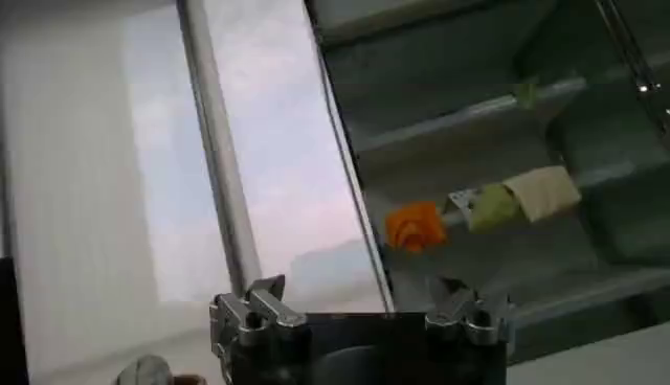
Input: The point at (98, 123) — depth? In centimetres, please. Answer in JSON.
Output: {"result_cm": 199.7}
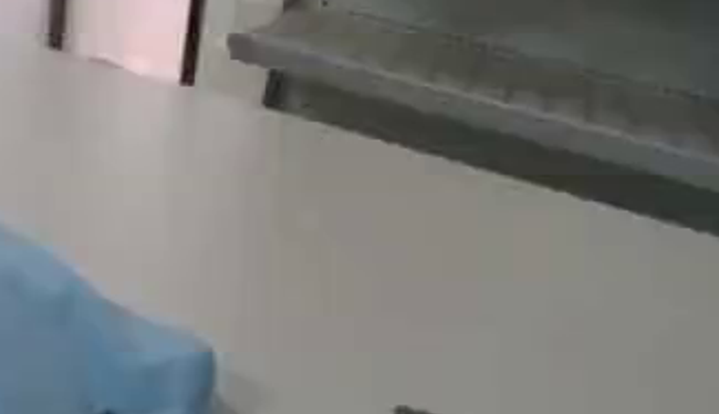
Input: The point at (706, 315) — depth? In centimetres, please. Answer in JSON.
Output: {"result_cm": 42.0}
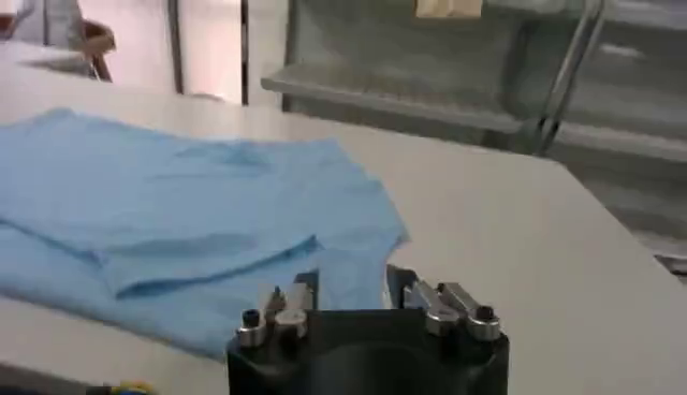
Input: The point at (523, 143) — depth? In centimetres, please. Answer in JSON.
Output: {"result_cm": 118.5}
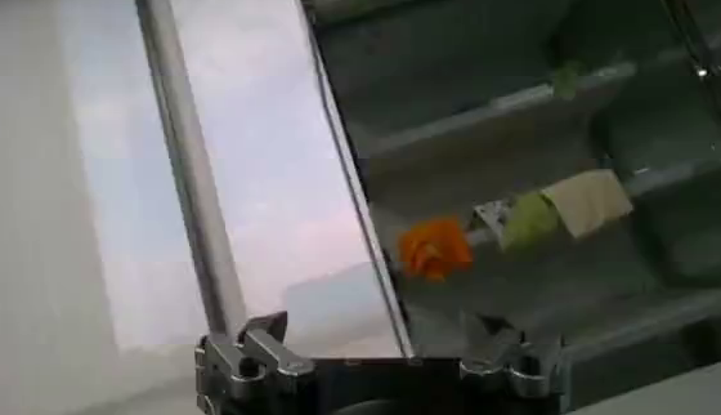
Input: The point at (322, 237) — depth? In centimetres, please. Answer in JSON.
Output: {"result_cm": 175.9}
